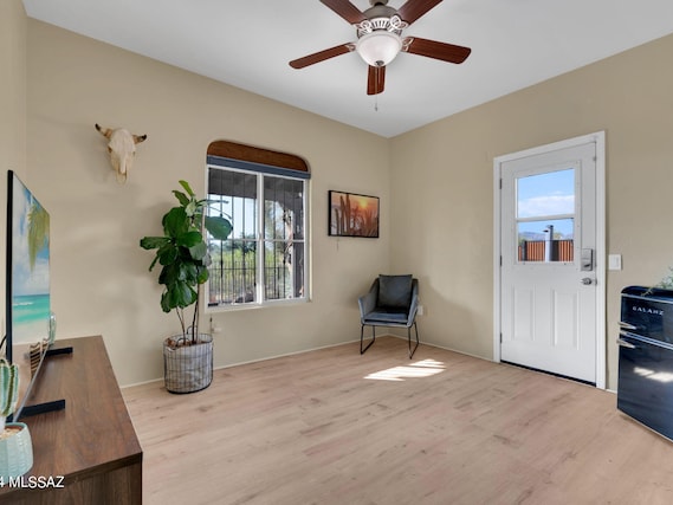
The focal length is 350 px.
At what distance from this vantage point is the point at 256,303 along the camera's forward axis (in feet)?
12.6

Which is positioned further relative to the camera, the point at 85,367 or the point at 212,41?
the point at 212,41

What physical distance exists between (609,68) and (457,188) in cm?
170

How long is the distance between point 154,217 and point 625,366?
393 cm

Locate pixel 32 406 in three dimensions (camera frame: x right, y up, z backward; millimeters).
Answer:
(-1006, -510, -1153)

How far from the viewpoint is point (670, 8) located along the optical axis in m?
2.37

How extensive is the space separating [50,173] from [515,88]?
4.24 m

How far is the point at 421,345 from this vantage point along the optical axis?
4.42m

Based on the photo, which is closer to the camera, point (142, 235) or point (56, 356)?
point (56, 356)

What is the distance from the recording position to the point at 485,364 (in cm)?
363

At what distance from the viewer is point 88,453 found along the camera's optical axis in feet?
3.04

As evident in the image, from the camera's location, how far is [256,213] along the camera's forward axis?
3860 millimetres

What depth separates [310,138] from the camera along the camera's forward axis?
418 centimetres

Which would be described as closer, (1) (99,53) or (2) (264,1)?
(2) (264,1)

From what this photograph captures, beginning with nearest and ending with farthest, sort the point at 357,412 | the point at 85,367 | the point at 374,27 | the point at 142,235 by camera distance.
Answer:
the point at 85,367 → the point at 374,27 → the point at 357,412 → the point at 142,235

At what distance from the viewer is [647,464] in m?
1.92

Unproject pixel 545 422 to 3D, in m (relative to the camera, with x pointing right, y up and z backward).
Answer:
(1.45, -1.18, -2.38)

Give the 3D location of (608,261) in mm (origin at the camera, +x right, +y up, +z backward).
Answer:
(2337, -82, -2949)

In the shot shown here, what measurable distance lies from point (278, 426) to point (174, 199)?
2.20m

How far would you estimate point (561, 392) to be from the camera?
2919 mm

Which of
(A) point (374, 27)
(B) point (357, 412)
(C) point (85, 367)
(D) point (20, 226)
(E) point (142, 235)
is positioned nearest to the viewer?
(D) point (20, 226)

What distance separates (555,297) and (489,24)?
244cm

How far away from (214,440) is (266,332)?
5.44ft
